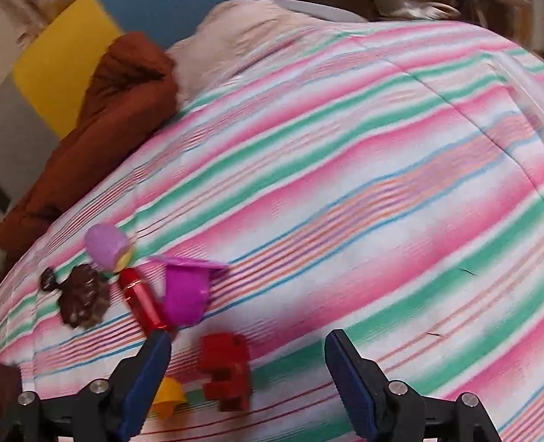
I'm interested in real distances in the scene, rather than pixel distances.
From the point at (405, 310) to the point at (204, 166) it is 8 in.
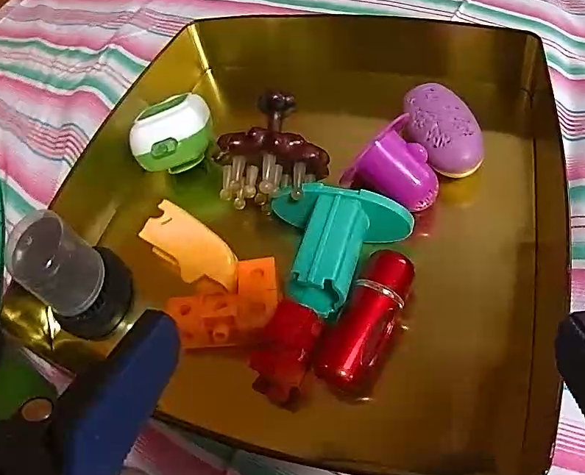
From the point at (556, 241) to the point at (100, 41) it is 19 in.
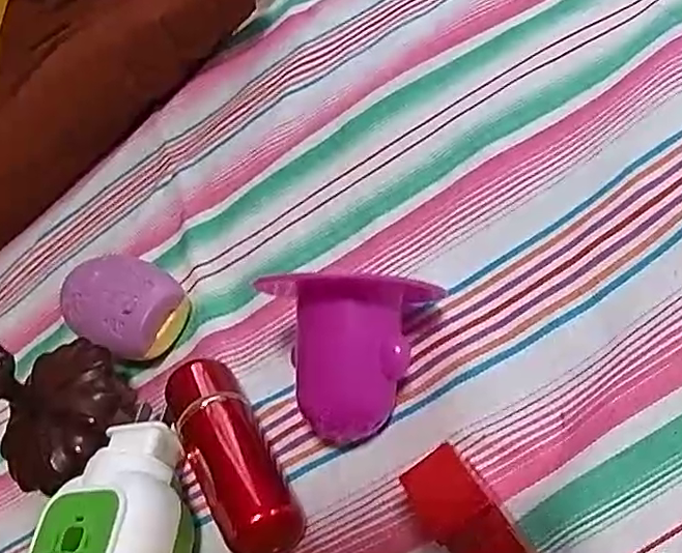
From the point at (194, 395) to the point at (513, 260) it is 4 in.
